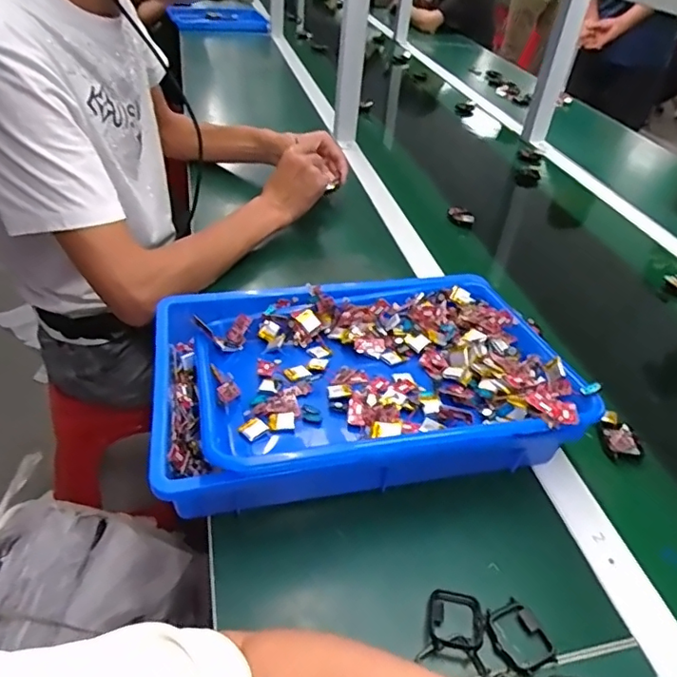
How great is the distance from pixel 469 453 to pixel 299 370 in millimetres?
177

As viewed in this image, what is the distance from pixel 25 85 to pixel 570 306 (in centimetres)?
135.4

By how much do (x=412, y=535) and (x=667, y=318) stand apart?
1.206 meters

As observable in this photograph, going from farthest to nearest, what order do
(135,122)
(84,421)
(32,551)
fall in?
(84,421) > (135,122) > (32,551)

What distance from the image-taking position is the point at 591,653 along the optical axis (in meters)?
0.395

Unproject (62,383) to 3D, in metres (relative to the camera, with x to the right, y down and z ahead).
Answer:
(-0.474, 0.078, 0.957)

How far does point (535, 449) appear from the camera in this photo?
48.5 centimetres

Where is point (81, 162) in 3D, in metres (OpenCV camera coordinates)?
(-0.309, -0.212, 0.670)

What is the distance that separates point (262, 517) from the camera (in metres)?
0.476

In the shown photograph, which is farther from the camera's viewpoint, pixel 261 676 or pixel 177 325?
pixel 177 325

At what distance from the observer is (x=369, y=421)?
46.3cm

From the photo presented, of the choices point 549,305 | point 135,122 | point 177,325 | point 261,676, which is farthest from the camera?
point 549,305

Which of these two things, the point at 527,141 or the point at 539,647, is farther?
the point at 527,141

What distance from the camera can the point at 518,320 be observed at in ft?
1.886

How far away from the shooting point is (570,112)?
241.7cm

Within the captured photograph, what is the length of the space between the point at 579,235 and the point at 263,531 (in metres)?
1.278

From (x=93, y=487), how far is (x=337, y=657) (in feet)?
3.675

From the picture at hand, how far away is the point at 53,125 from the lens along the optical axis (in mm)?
644

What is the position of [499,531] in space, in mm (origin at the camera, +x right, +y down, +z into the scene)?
(138, 165, 477)

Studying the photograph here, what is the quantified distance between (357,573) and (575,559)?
0.179 m

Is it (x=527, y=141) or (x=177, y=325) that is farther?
(x=527, y=141)

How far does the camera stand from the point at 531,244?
150.5 cm

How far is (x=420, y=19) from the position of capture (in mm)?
2526
